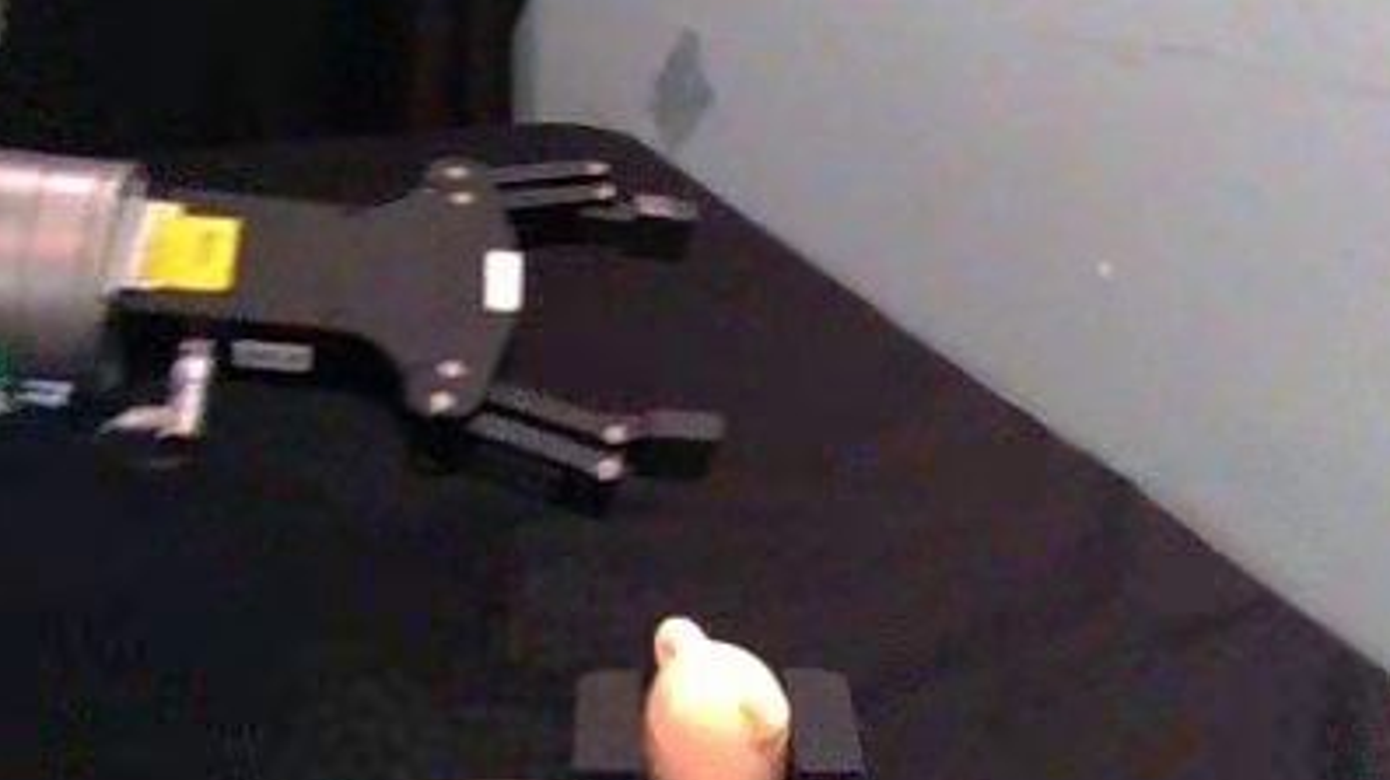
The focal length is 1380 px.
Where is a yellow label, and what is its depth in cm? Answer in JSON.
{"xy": [190, 250], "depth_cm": 33.8}
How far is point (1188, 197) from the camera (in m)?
0.507
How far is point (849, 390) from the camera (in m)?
0.597
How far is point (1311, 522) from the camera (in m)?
0.479
